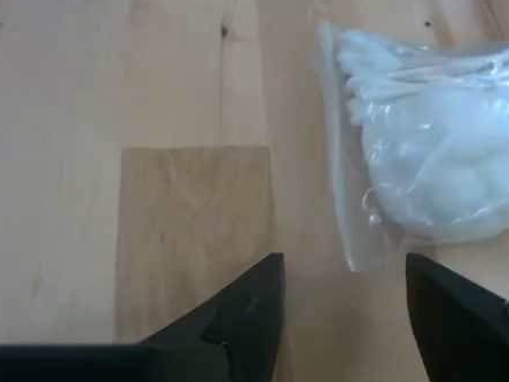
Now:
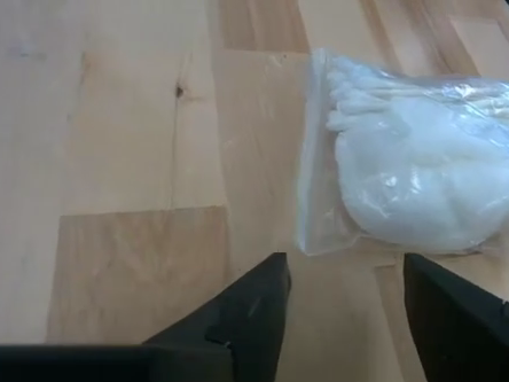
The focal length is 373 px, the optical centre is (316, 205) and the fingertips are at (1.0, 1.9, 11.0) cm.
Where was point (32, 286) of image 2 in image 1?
[101, 214]
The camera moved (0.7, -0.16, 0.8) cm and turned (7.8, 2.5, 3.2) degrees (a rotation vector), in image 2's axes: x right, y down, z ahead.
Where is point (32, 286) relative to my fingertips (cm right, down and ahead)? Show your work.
In image 1: (101, 214)
Lens distortion: small
With the camera's turn undone = (101, 214) rotated by (-7.8, -2.5, -3.2) degrees = (78, 279)
Disparity in x = 78 - 32 = 46 px
Pixels from centre = 78 - 316 = -238 px
Depth = (focal length × move right - pixels from centre × move ahead) / disparity = (373 × 0.7 - (-238) × 0.8) / 46 = (261.1 - (-190.4)) / 46 = 451.5 / 46 = 9.8 cm
Right of the camera = (x - centre x) × depth / focal length = (32 - 316) × 9.8 / 373 = -7.5 cm
Down from the camera = (y - centre y) × depth / focal length = (286 - 205) × 9.8 / 373 = 2.1 cm
From the fingertips = (right, down, depth) - fingertips = (-7.5, 2.1, 9.8) - (1.0, 1.9, 11.0) = (-8.5, 0.2, -1.2) cm
Would the fingertips close on that exact spot? no
